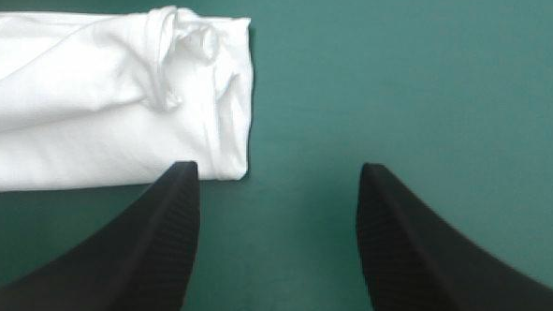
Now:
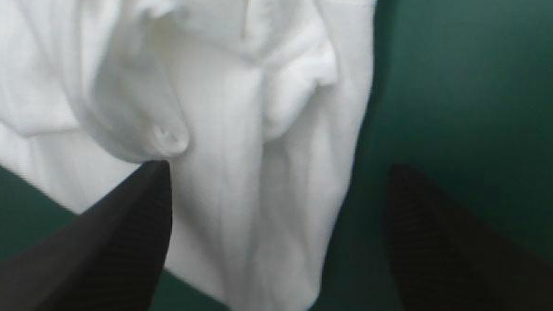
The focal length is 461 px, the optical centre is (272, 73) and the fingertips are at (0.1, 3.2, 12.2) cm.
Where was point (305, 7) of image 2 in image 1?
[221, 47]
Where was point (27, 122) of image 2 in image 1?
[105, 99]
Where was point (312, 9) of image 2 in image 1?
[224, 48]
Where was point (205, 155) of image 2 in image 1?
[191, 106]
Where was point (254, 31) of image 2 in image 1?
[207, 52]
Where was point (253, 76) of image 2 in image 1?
[209, 70]
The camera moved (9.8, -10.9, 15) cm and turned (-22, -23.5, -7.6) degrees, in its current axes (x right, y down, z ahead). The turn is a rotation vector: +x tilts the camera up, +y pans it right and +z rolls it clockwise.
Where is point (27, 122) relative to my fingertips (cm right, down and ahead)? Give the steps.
Same point in image 1: (105, 99)
Lens distortion: small
Without the rotation = (105, 99) rotated by (22, 23.5, 7.6) degrees = (309, -92)
Disparity in x = 309 − 27 = 282 px
Pixels from centre = 309 − 272 = 37 px
Depth = (focal length × move right − pixels from centre × move ahead) / disparity = (461 × 9.8 − 37 × 15) / 282 = (4517.8 − 555) / 282 = 3962.8 / 282 = 14.1 cm
Right of the camera = (x − centre x) × depth / focal length = (27 − 272) × 14.1 / 461 = -7.5 cm
Down from the camera = (y − centre y) × depth / focal length = (122 − 73) × 14.1 / 461 = 1.5 cm
From the fingertips = (right, down, depth) − fingertips = (-7.5, 1.5, 14.1) − (0.1, 3.2, 12.2) = (-7.6, -1.7, 1.9) cm
Between the fingers? no
